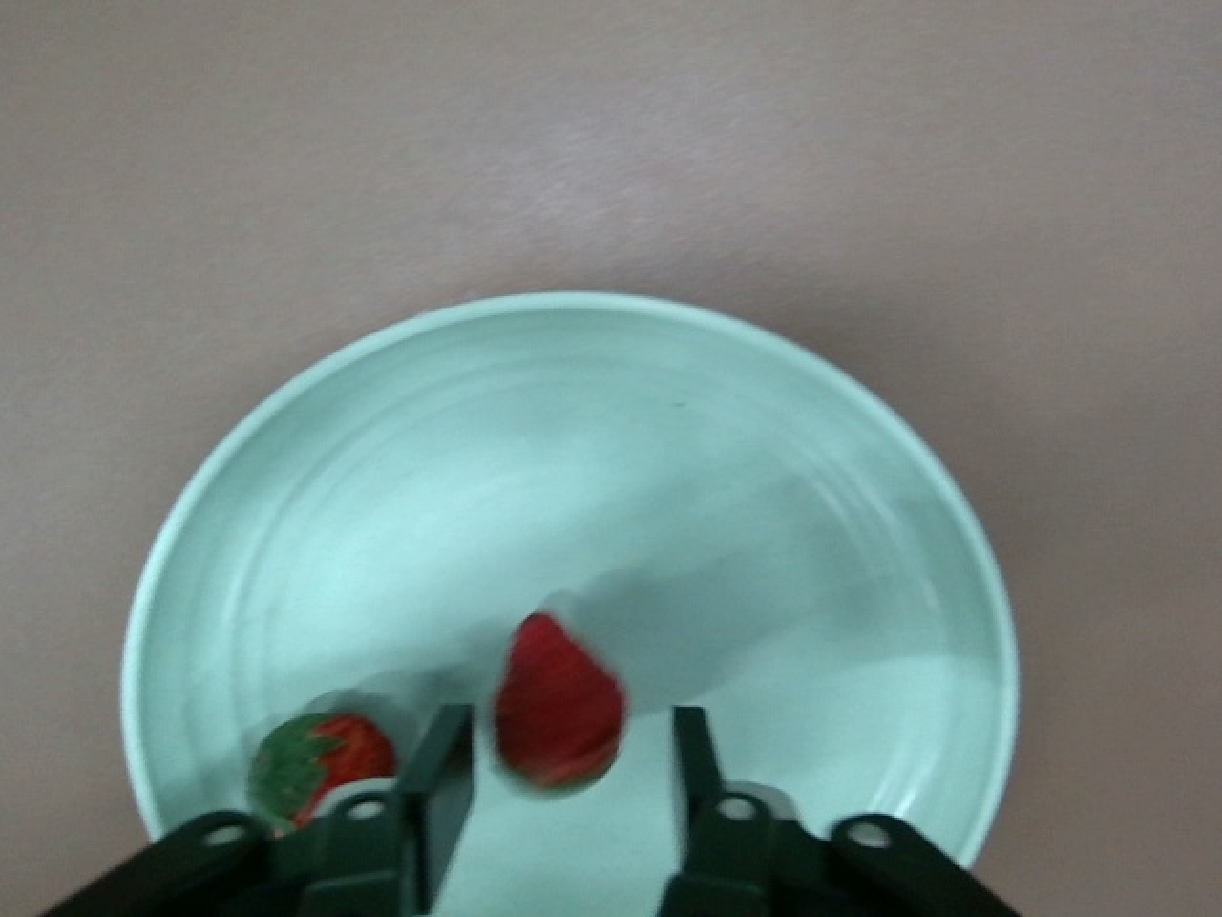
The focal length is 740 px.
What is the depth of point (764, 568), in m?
0.177
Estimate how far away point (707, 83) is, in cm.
16.0
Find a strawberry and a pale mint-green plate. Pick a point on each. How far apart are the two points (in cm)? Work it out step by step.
Strawberry: pixel (562, 707), depth ≈ 15.5 cm
Pale mint-green plate: pixel (646, 467), depth ≈ 17.1 cm
Offset in the image plane ≈ 5.4 cm
Depth offset = 17.1 − 15.5 = 1.6 cm
Total distance = √(offset in the image plane² + depth offset²) = √(5.4² + 1.6²) = 5.6 cm
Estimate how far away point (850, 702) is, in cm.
18.3
